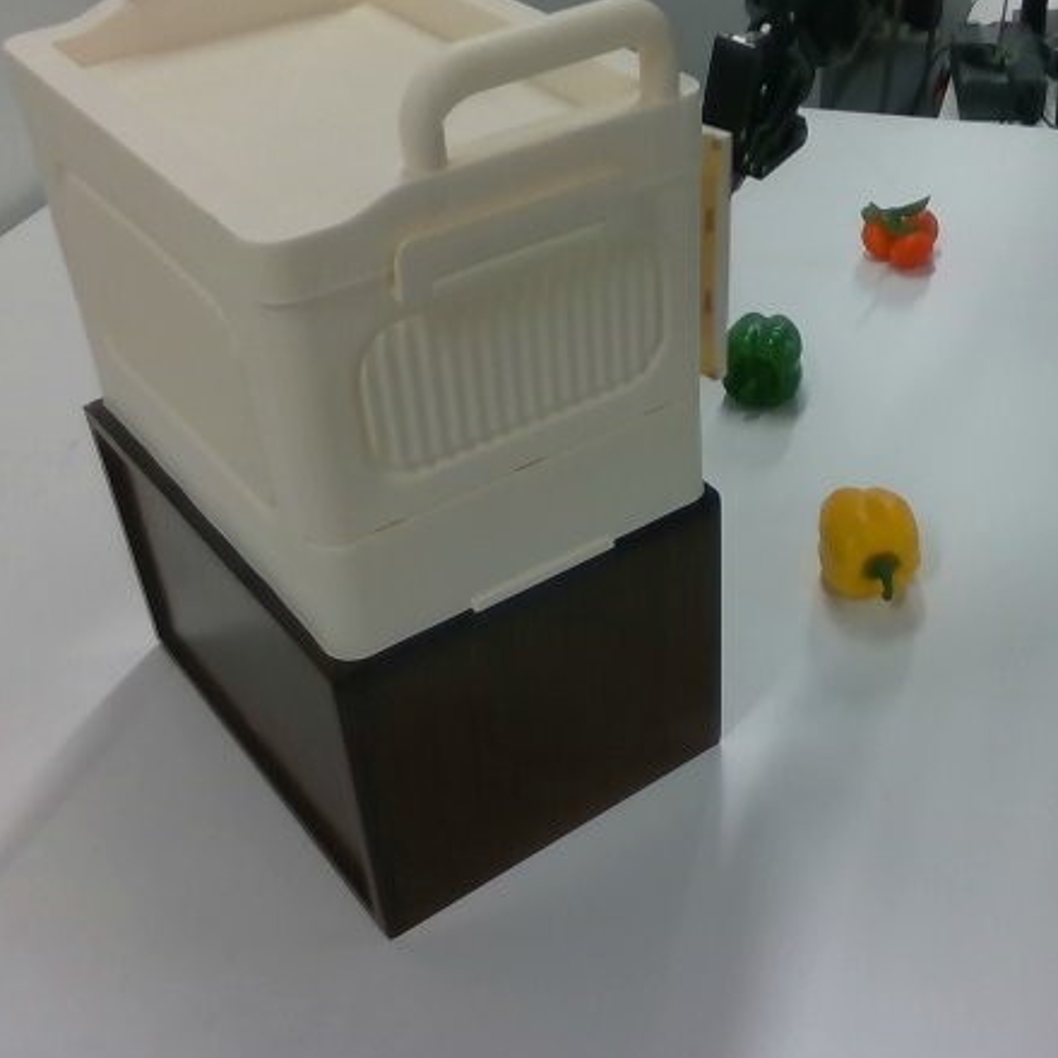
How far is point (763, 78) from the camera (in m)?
0.875
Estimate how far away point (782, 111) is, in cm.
90.5
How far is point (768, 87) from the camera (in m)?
0.881
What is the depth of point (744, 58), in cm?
84.7
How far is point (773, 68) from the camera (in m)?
0.875
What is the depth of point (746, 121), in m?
0.875
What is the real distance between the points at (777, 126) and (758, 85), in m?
0.035
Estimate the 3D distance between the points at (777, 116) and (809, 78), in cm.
4.0
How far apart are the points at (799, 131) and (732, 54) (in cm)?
10.9
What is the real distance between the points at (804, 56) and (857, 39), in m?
0.034
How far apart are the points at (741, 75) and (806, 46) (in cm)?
6.9
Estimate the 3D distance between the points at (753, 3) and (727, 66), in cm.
5.9
